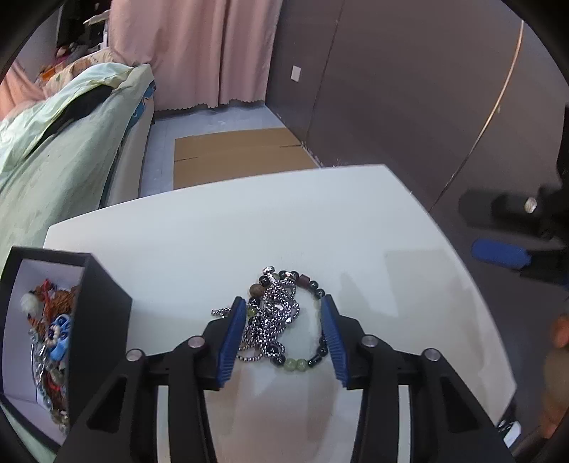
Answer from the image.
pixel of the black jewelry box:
(100, 303)
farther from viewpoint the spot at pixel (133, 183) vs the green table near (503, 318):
No green table visible
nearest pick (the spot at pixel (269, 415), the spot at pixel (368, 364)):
The spot at pixel (368, 364)
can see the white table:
Yes
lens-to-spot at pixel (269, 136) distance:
116.3 centimetres
